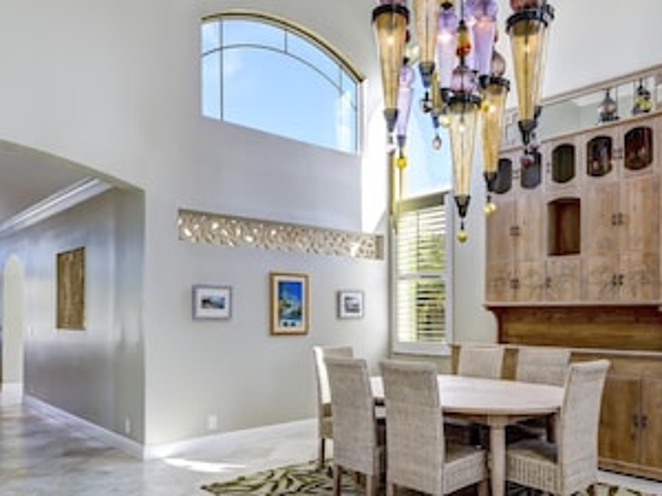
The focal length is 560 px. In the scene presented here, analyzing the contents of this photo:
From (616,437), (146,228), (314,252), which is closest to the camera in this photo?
(616,437)

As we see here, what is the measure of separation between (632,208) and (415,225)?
8.90 ft

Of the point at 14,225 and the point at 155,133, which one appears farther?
the point at 14,225

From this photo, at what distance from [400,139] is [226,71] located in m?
3.27

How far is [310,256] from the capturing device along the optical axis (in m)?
6.27

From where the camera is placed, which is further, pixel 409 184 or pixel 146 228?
pixel 409 184

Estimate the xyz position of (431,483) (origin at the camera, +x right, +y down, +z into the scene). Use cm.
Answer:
(57, 133, 297)

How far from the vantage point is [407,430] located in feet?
10.1

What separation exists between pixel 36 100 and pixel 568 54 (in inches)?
180

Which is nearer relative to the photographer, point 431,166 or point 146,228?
point 146,228

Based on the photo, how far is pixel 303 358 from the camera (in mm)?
6108

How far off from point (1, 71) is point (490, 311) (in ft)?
15.1

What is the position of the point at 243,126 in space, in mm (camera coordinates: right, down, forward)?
(-836, -1151, 5936)

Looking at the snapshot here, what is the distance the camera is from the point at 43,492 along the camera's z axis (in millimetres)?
4048

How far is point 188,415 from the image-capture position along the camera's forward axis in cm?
518

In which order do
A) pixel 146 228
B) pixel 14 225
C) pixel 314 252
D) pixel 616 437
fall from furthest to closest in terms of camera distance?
pixel 14 225, pixel 314 252, pixel 146 228, pixel 616 437

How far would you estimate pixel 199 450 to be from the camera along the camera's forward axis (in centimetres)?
514

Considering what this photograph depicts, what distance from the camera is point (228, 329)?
557 centimetres

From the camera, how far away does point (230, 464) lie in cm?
470

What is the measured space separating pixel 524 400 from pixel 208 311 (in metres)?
3.20

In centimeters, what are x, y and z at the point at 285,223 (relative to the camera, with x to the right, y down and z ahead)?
(-45, -21, 612)

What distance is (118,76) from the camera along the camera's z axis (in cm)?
512

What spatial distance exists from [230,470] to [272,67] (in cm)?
418
